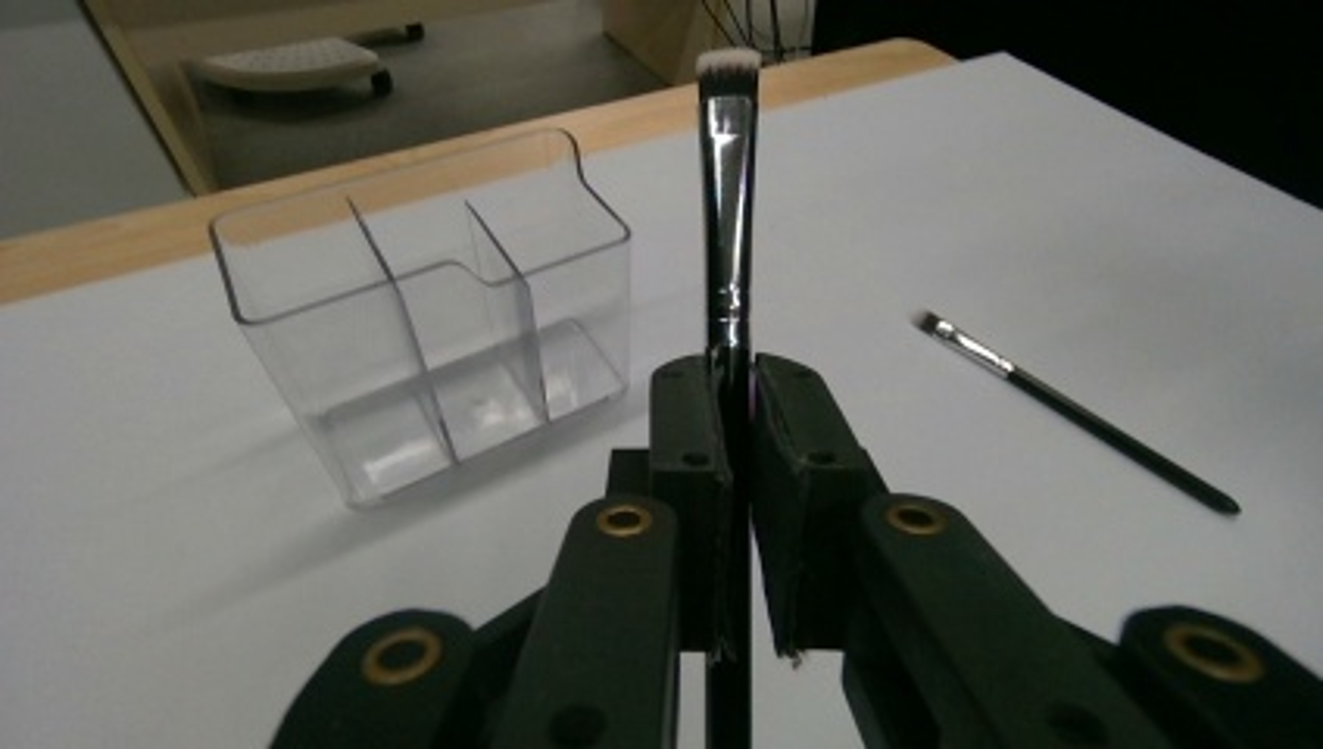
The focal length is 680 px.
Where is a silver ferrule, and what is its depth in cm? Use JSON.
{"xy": [728, 110], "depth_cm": 9.5}
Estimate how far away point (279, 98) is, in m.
1.708
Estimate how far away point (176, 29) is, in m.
1.125
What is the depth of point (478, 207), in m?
0.262
